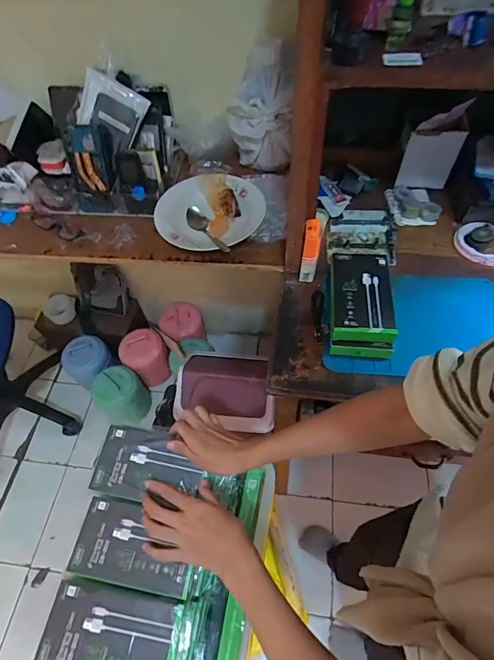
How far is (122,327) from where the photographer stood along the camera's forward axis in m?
1.348

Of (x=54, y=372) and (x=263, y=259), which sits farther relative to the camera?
(x=54, y=372)

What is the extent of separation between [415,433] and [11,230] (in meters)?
0.795

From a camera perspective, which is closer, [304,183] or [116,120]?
[304,183]

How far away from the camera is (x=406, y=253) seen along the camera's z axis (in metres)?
0.678

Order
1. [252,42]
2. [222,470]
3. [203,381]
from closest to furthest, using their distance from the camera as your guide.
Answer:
[222,470] < [252,42] < [203,381]

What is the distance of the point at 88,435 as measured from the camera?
4.288 feet

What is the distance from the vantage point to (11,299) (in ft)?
4.724

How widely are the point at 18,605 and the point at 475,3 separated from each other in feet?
5.593

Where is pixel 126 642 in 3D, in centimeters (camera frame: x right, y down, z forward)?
(-13.8, 35.8, 43.4)

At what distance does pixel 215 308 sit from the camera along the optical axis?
54.78 inches

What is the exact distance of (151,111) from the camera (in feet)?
2.346

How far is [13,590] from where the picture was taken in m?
1.102

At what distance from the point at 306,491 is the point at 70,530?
759mm

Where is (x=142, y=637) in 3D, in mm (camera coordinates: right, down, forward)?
(-120, 354, 435)

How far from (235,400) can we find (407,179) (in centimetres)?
64.3

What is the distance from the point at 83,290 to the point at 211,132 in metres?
0.725

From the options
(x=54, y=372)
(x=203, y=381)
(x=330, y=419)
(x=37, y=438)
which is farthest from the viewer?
(x=54, y=372)

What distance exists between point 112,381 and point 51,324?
1.117 ft

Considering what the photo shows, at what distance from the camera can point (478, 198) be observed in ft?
2.291

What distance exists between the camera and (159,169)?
2.403 feet

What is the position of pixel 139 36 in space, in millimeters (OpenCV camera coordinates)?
(-216, -590, 761)

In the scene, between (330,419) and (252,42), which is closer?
(330,419)
